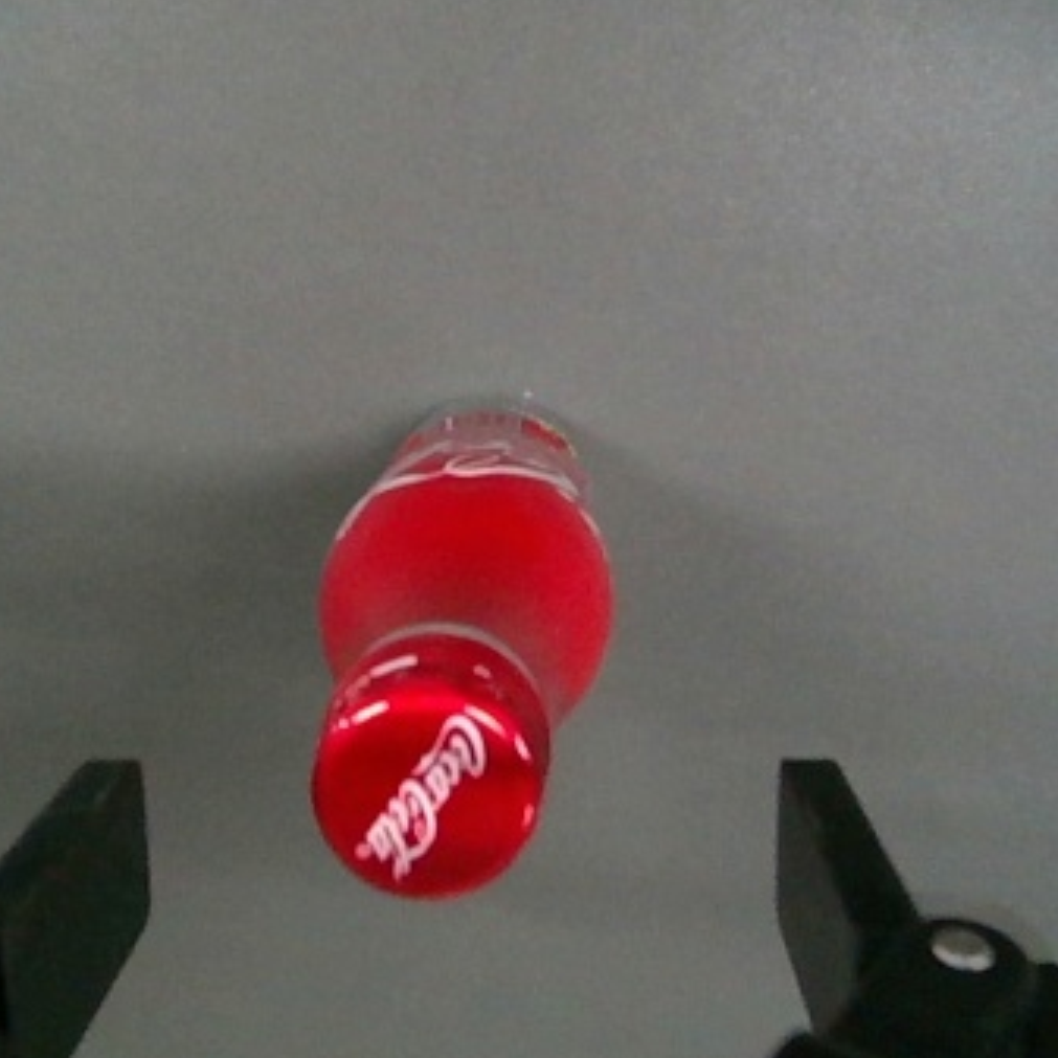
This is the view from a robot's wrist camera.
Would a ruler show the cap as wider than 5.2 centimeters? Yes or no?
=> No
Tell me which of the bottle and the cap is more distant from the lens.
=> The bottle
